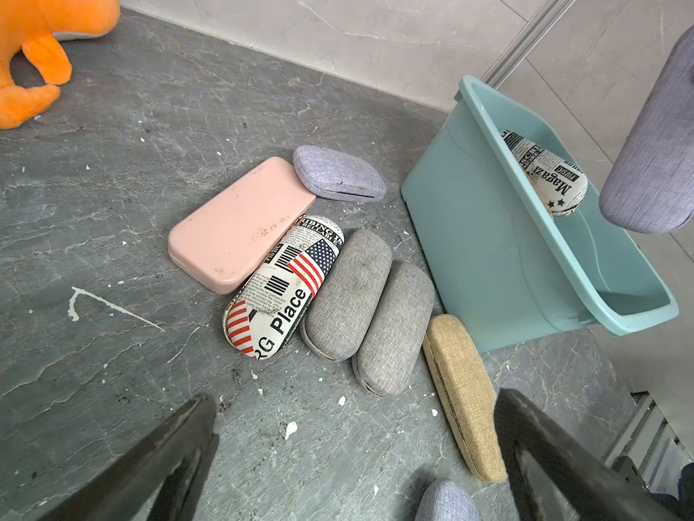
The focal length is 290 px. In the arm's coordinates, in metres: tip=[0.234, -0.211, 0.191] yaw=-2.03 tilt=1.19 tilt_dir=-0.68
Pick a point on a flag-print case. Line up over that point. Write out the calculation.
Flag-print case: pixel (285, 289)
Going straight down, the gripper lands at: (244, 459)
Offset right in the picture ~ 0.001 m
Offset up in the picture ~ 0.116 m
Picture right, in the arm's axes = (cos(yaw), sin(yaw)) = (cos(-2.03), sin(-2.03)) = (-0.443, -0.896)
Picture up, in the arm's axes = (-sin(yaw), cos(yaw)) = (0.896, -0.443)
Move = offset right * picture right + offset up * picture up = 0.001 * (-0.443, -0.896) + 0.116 * (0.896, -0.443) = (0.103, -0.052) m
Target = tip + move = (0.234, -0.211) + (0.103, -0.052) = (0.337, -0.263) m
Length of the move = sqrt(0.103**2 + (-0.052)**2) = 0.115 m
Already lined up (within 0.02 m)? 0.115 >= 0.02, so no
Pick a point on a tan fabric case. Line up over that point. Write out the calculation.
Tan fabric case: pixel (461, 391)
Going straight down, the gripper lands at: (244, 459)
Offset right in the picture ~ 0.200 m
Offset up in the picture ~ 0.060 m
Picture right, in the arm's axes = (cos(yaw), sin(yaw)) = (cos(-2.03), sin(-2.03)) = (-0.443, -0.896)
Picture up, in the arm's axes = (-sin(yaw), cos(yaw)) = (0.896, -0.443)
Move = offset right * picture right + offset up * picture up = 0.200 * (-0.443, -0.896) + 0.060 * (0.896, -0.443) = (-0.035, -0.206) m
Target = tip + move = (0.234, -0.211) + (-0.035, -0.206) = (0.199, -0.417) m
Length of the move = sqrt((-0.035)**2 + (-0.206)**2) = 0.209 m
Already lined up (within 0.02 m)? 0.209 >= 0.02, so no
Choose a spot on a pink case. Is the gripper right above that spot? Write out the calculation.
Pink case: pixel (235, 231)
Going straight down, the gripper lands at: (244, 459)
Offset right in the picture ~ -0.053 m
Offset up in the picture ~ 0.162 m
Picture right, in the arm's axes = (cos(yaw), sin(yaw)) = (cos(-2.03), sin(-2.03)) = (-0.443, -0.896)
Picture up, in the arm's axes = (-sin(yaw), cos(yaw)) = (0.896, -0.443)
Move = offset right * picture right + offset up * picture up = -0.053 * (-0.443, -0.896) + 0.162 * (0.896, -0.443) = (0.169, -0.024) m
Target = tip + move = (0.234, -0.211) + (0.169, -0.024) = (0.403, -0.235) m
Length of the move = sqrt(0.169**2 + (-0.024)**2) = 0.171 m
Lined up (within 0.02 m)? 0.171 >= 0.02, so no
